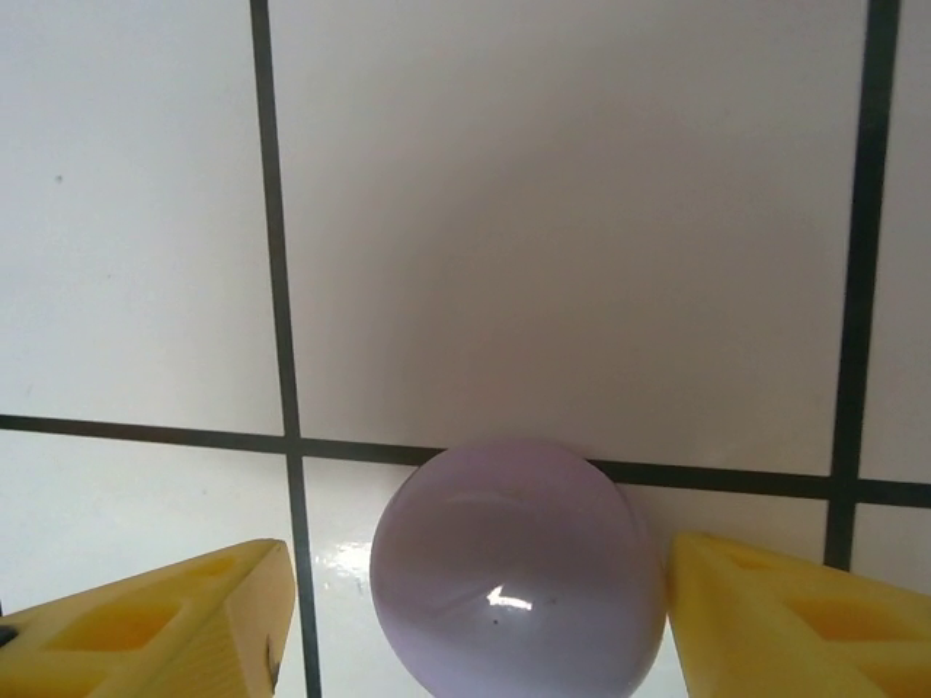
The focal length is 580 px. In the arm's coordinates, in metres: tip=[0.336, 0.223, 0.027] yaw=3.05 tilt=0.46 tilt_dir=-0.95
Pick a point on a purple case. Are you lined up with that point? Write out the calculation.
Purple case: pixel (508, 566)
Where the gripper would land: (477, 566)
Error right in the picture ~ 0.005 m
Error up in the picture ~ 0.001 m
Picture right, in the arm's axes = (cos(yaw), sin(yaw)) = (cos(3.05), sin(3.05)) = (-0.996, 0.091)
Picture up, in the arm's axes = (-sin(yaw), cos(yaw)) = (-0.091, -0.996)
Move = error right * picture right + error up * picture up = 0.005 * (-0.996, 0.091) + 0.001 * (-0.091, -0.996) = (-0.005, -0.001) m
Target = tip + move = (0.336, 0.223) + (-0.005, -0.001) = (0.331, 0.222) m
Distance to move = sqrt((-0.005)**2 + (-0.001)**2) = 0.005 m
Lined up (within 0.02 m)? 0.005 < 0.02, so yes
